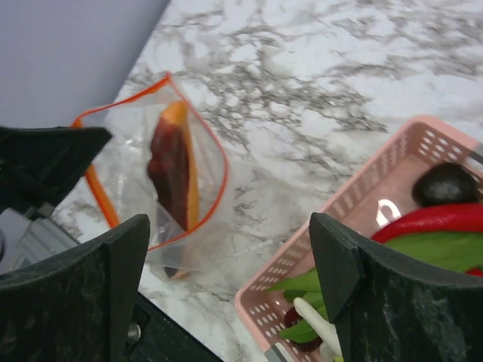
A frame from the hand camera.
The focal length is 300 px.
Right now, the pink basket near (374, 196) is 290 millimeters from the gripper tips.
